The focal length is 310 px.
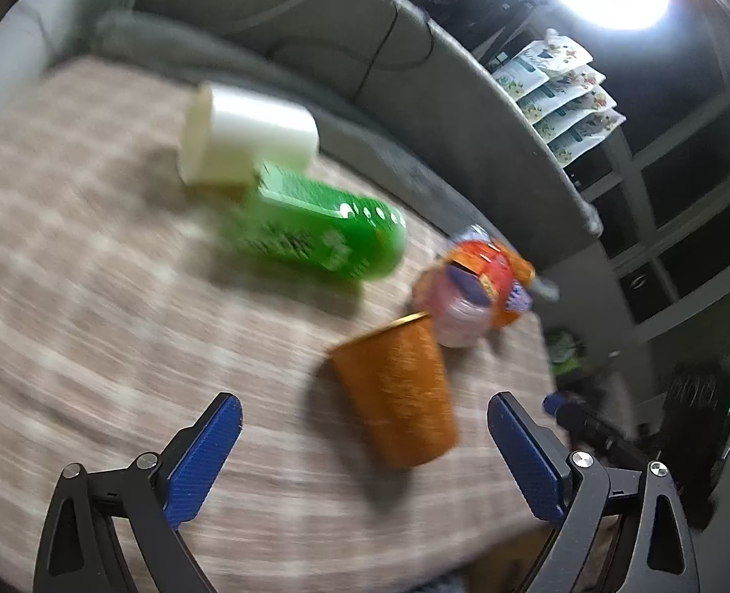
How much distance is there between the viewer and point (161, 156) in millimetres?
180

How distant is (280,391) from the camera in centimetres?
16.7

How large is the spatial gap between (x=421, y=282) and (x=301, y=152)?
145 millimetres

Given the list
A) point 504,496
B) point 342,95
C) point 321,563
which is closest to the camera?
point 321,563

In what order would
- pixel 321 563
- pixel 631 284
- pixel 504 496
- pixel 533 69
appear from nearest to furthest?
pixel 321 563 < pixel 504 496 < pixel 533 69 < pixel 631 284

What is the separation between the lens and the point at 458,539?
184 mm

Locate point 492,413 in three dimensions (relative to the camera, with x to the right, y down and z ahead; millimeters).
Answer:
(48, 44, 104)

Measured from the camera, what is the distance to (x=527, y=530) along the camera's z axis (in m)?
0.237

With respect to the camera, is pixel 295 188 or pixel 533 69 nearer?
pixel 295 188

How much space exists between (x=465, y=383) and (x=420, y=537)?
154 millimetres

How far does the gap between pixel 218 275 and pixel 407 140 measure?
0.291m

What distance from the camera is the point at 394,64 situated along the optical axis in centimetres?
27.0

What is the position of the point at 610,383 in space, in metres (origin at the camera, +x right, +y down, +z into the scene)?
(0.925, 0.316, 0.860)

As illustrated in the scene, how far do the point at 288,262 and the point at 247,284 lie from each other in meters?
0.039

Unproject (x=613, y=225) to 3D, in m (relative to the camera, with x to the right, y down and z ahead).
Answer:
(1.362, -0.405, 1.265)

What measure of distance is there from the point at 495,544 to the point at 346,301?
0.884 feet

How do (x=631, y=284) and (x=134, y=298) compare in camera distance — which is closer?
(x=134, y=298)

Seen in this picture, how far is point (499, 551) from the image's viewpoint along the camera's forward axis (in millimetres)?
200

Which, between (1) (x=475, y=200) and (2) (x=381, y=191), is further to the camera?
(1) (x=475, y=200)

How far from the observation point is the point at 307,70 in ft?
0.909

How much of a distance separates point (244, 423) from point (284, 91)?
0.312 m

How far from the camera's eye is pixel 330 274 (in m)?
0.238

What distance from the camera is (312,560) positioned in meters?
0.122
